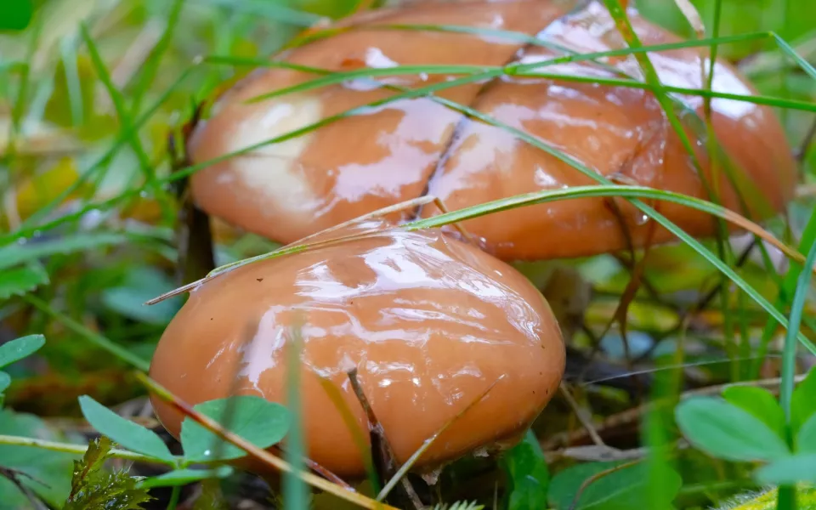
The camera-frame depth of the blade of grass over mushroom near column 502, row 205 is 16 centimetres.
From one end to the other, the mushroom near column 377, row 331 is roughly 5 centimetres.
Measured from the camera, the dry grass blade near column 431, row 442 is 13 centimetres away.
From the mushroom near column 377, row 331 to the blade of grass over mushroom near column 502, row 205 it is 3 centimetres.
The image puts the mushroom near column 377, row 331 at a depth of 14 centimetres.
